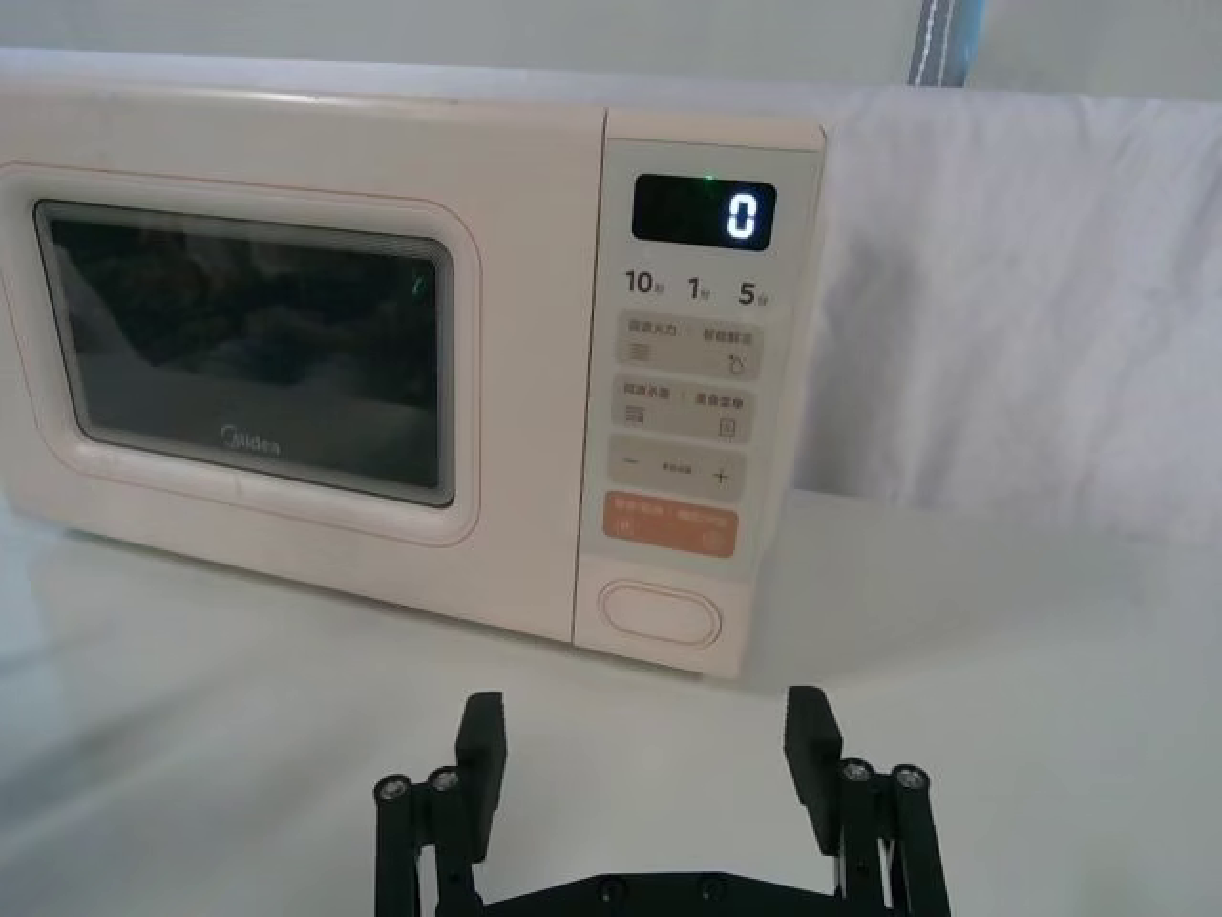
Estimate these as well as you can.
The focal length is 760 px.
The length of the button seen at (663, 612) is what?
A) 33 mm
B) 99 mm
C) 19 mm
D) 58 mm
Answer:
D) 58 mm
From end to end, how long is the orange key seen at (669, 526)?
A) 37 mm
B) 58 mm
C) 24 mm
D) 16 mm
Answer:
B) 58 mm
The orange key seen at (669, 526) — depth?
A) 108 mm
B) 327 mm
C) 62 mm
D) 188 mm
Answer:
B) 327 mm
